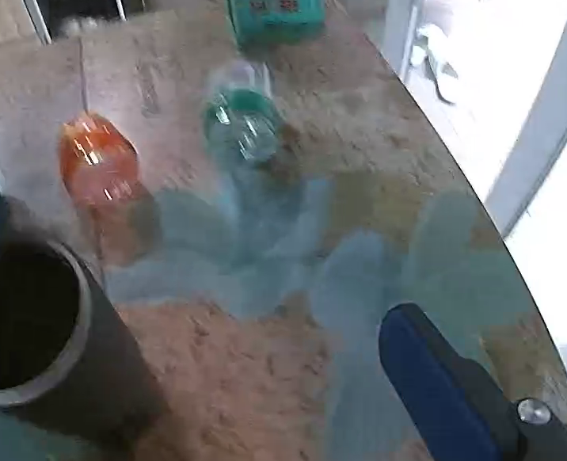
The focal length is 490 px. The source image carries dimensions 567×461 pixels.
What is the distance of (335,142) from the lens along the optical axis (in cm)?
44.1

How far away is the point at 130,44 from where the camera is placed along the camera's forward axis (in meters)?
0.515

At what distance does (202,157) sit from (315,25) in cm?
18.9

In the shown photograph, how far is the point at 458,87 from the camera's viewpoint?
61.25 inches

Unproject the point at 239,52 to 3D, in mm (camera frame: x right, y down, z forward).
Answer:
(-44, -194, 506)

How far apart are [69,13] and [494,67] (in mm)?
1644

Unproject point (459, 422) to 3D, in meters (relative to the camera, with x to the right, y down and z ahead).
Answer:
(0.036, 0.038, 0.086)

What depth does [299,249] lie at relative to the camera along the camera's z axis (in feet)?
1.255

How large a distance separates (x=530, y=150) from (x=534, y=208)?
139mm

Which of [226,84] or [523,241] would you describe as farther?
[523,241]

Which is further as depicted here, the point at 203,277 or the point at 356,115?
the point at 356,115

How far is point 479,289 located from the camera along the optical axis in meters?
0.367

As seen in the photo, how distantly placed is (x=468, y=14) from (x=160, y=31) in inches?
68.12

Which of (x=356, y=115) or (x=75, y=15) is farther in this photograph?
(x=75, y=15)

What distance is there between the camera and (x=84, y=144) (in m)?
0.351

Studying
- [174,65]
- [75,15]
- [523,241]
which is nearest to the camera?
[174,65]

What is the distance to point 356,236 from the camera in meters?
0.390

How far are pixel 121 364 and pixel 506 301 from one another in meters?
0.297

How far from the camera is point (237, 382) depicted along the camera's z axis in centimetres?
32.6

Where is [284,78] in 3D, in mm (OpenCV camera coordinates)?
(4, -155, 484)

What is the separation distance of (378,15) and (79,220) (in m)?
1.662

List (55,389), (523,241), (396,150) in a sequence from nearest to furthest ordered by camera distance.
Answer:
1. (55,389)
2. (396,150)
3. (523,241)

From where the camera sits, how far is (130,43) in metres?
0.515
